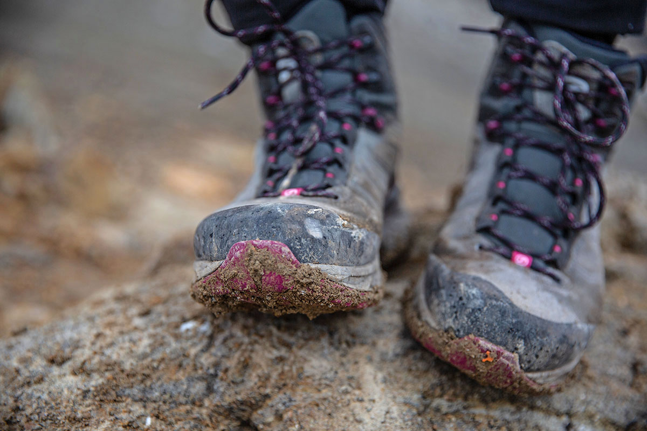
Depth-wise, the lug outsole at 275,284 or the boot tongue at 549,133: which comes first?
the lug outsole
